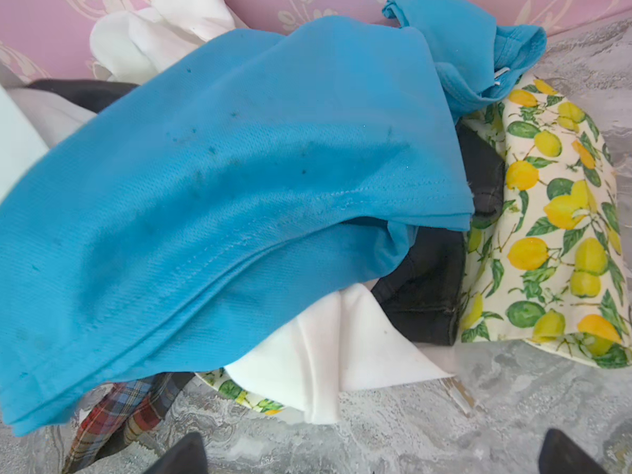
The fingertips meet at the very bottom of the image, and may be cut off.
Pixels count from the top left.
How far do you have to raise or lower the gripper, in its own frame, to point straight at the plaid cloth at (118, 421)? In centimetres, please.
down by 19.0
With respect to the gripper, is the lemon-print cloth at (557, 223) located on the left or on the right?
right
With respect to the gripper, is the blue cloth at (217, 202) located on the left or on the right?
left
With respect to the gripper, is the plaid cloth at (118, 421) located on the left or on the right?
left
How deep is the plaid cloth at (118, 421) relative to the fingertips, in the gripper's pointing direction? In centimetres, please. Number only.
16.3
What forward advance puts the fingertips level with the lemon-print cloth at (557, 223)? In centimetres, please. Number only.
15.1
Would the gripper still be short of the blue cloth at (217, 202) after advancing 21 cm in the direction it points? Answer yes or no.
no
